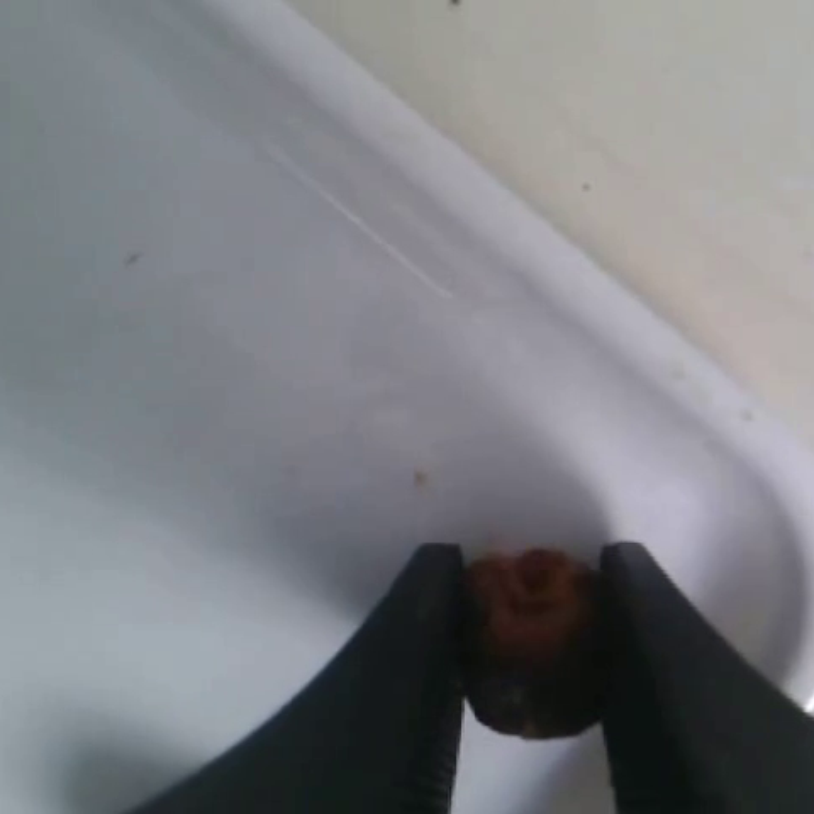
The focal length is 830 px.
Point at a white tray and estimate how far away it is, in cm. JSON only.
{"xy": [290, 351], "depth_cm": 12.6}
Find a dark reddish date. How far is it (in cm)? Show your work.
Pixel: (535, 653)
Endpoints: (535, 550), (535, 738)
Size in the image = 738 - 550 = 188 px
True size ≈ 2.5 cm
Distance = focal length * true size / size in the image = 830 * 2.5 / 188 = 11.0 cm
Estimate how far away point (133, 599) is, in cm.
12.9
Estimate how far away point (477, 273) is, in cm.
12.5
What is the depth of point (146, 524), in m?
0.128
